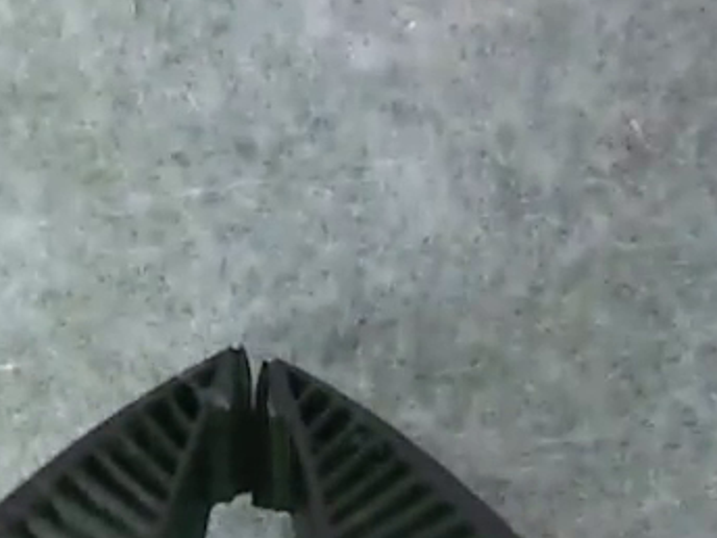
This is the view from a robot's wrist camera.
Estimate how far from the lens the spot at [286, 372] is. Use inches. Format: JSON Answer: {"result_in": 4.9}
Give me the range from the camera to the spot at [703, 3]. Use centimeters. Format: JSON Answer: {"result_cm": 14.3}
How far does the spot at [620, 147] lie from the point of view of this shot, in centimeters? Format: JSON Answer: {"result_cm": 14.1}
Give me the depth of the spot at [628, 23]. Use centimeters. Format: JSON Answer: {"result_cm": 14.2}
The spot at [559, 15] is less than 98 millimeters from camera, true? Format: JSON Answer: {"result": false}
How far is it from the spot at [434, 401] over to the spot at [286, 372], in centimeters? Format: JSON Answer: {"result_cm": 2.5}
